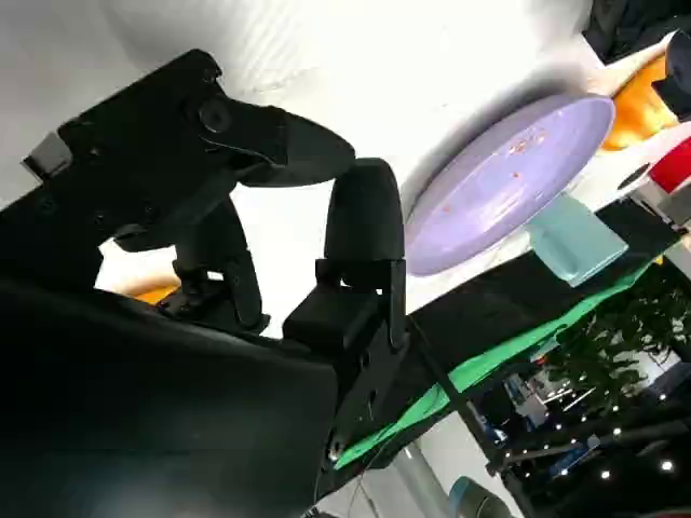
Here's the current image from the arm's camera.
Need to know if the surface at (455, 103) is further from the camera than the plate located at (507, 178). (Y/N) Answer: N.
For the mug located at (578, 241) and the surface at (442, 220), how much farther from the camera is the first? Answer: Approximately 0.113 m.
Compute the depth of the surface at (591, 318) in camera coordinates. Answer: Approximately 3.926 m.
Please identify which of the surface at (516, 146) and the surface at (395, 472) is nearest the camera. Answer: The surface at (516, 146).
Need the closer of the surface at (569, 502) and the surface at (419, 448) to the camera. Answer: The surface at (419, 448).
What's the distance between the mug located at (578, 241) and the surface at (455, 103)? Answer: Approximately 0.318 m.
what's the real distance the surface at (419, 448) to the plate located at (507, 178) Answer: Approximately 1.702 m.
